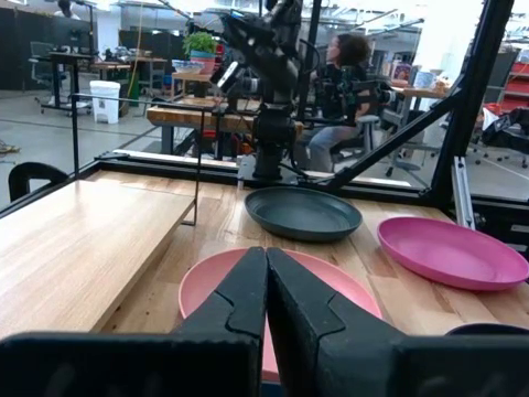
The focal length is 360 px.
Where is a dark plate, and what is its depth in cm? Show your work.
Pixel: (303, 214)
Endpoints: (244, 203), (358, 225)
Size in the image = √((358 - 244)² + (225 - 203)²) = 116 px
Physical size ≈ 19.1 cm
Depth = focal length · physical size / size in the image = 360 · 19.1 / 116 = 59.3 cm
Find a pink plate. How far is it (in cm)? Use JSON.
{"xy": [455, 255], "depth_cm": 54.6}
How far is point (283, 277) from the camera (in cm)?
8.2
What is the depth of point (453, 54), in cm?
424.6
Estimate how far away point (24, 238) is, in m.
0.395
